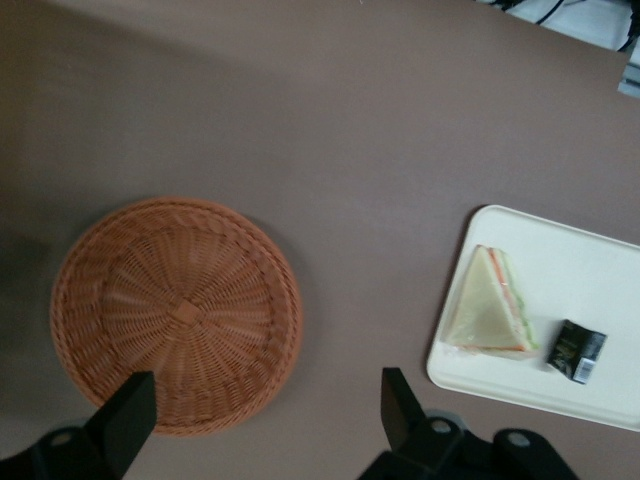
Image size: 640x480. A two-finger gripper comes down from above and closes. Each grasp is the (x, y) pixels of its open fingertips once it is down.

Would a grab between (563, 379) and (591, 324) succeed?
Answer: Yes

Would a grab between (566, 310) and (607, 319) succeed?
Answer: No

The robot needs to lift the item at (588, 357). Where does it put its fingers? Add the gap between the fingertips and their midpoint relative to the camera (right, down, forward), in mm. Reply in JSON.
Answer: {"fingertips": [[554, 375], [591, 324]], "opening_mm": 87, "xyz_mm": [348, 146, 535]}

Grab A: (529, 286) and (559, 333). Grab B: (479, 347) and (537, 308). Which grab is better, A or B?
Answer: B

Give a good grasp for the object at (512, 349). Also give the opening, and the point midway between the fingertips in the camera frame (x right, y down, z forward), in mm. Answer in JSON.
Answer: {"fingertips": [[495, 362], [530, 303]], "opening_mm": 86, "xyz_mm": [238, 110, 482]}

